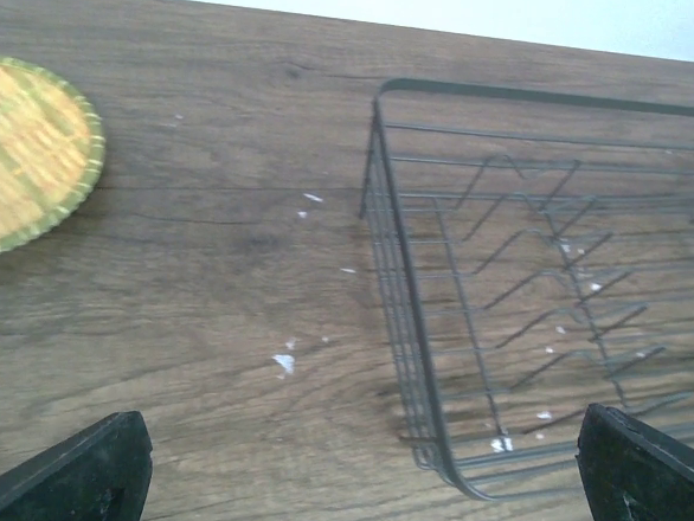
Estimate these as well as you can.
Checking: how far is pixel 180,120 from my camera right now in cm?
39.5 centimeters.
Checking: how far is pixel 271,168 from my camera right now in cm?
39.1 centimeters.
Checking: how far is pixel 162,98 from my camera right now in cm?
40.2 centimeters.
Checking: how far is pixel 371,255 from my camera right now in cm?
37.2 centimeters.
Checking: how far is pixel 492,226 from my camera right now in cm?
41.3 centimeters.
Checking: how far is pixel 237,488 from my camera right now in cm?
27.5 centimeters.
camera to pixel 334,156 distance pls
[cm]
41.2 centimeters.
